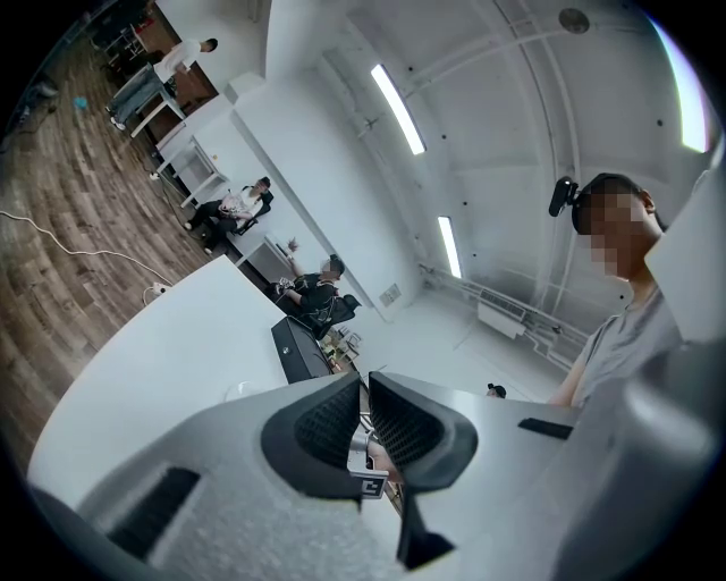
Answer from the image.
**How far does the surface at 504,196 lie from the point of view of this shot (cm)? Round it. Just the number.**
166

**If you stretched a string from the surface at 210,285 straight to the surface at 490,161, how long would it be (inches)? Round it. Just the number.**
106

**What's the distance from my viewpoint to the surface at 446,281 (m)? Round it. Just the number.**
3.51

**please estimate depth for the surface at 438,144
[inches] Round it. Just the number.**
70

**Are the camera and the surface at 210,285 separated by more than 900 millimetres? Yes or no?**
no

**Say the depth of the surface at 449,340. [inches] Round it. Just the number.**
123

